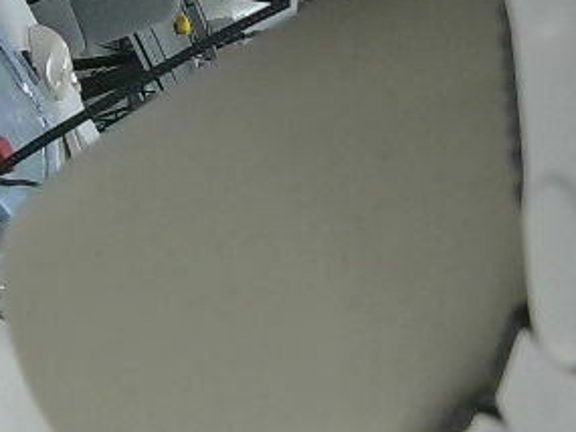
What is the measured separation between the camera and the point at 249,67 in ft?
0.384

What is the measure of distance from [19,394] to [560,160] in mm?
438

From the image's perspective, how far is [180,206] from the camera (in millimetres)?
120

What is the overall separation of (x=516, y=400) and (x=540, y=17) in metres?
0.041

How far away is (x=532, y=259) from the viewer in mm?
90

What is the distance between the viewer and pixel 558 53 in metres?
0.080

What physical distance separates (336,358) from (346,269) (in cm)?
1.1

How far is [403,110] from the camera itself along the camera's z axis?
0.354 feet

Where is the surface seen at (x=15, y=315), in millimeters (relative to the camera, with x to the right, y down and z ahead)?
(-40, 14, 135)

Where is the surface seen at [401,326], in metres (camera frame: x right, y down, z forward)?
(0.013, 0.013, 0.112)

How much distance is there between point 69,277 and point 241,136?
0.033 metres

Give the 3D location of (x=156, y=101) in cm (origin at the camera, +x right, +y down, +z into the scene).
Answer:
(-1.8, -1.6, 12.6)

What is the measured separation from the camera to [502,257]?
10.8cm

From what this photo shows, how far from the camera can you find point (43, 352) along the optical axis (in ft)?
0.439

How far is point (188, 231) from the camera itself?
4.70 inches

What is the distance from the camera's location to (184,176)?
119 mm

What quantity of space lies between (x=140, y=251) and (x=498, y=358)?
0.153 ft
